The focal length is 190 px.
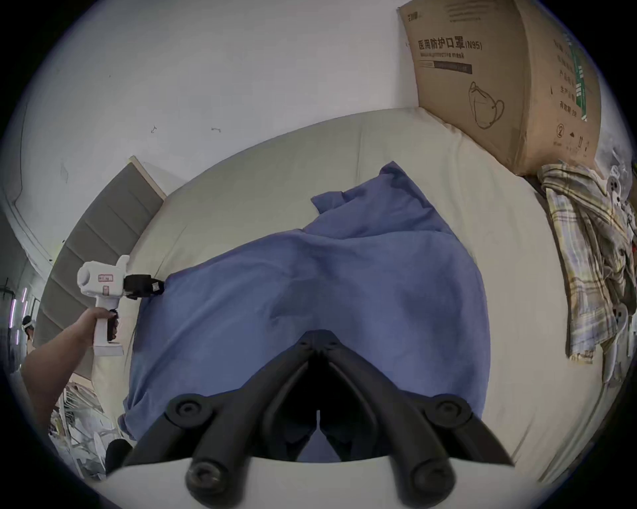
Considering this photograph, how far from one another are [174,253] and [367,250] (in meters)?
0.49

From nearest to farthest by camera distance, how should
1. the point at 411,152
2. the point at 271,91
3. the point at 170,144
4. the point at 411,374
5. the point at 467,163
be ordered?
the point at 411,374, the point at 467,163, the point at 411,152, the point at 271,91, the point at 170,144

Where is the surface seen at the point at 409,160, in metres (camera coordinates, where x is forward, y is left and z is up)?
(0.336, -0.192, 0.200)

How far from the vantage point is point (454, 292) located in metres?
0.16

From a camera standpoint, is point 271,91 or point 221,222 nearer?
point 221,222

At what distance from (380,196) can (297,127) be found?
0.68m

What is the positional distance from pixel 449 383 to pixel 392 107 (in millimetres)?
932

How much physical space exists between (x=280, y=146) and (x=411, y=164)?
48.0 cm

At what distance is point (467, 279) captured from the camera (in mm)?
161

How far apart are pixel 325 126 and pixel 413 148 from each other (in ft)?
1.34

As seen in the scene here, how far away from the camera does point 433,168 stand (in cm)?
30.1

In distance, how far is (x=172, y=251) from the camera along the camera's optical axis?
0.43m

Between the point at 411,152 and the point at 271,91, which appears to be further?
the point at 271,91

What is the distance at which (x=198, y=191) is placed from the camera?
64.0 cm

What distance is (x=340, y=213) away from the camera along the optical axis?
27.5cm

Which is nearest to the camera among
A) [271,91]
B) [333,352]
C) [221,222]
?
[333,352]

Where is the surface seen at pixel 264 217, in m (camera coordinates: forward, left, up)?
(0.356, 0.105, 0.073)

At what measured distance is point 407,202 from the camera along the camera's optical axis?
252mm

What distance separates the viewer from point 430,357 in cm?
13.7

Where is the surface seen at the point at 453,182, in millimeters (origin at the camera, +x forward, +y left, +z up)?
(265, -241, 130)

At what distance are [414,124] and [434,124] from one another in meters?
0.07

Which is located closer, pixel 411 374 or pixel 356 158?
pixel 411 374

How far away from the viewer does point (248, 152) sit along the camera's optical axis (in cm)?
71.5
